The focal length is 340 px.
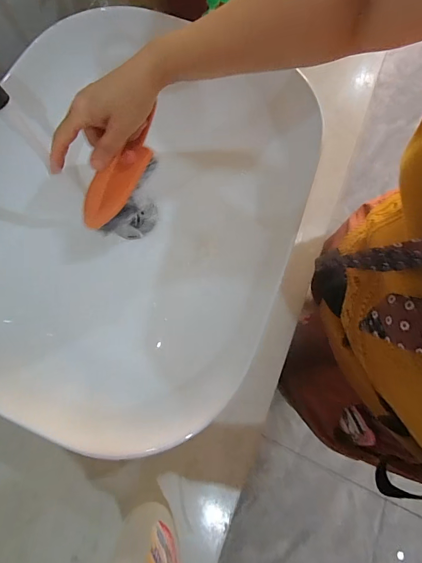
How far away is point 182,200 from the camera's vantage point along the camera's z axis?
0.482 m

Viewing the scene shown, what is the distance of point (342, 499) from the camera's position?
123.2cm

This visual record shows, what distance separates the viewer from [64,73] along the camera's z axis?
0.426 meters

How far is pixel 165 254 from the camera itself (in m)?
0.470

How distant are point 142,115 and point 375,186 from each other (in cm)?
129.0

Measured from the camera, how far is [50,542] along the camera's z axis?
16.91 inches

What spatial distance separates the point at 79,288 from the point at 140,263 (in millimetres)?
86

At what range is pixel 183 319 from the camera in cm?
43.7

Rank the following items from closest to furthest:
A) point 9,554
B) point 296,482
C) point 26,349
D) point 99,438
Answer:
point 99,438 < point 26,349 < point 9,554 < point 296,482

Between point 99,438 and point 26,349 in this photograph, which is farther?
point 26,349

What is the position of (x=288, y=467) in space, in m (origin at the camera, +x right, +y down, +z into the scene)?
(0.220, 0.537, 1.199)

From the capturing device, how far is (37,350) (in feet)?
1.248

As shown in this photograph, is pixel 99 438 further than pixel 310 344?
No

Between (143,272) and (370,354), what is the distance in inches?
11.10

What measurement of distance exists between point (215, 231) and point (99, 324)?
19.1 centimetres

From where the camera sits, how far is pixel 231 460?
47.2cm

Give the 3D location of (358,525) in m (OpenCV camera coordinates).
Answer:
(0.403, 0.660, 1.175)

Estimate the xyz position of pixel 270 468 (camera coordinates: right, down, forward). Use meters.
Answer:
(0.165, 0.539, 1.190)

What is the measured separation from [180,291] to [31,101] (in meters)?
0.341

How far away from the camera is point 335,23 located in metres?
0.268

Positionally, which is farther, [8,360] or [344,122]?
[344,122]

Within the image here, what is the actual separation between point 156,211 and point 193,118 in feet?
0.512

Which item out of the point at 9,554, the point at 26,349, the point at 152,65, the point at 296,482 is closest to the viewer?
the point at 152,65
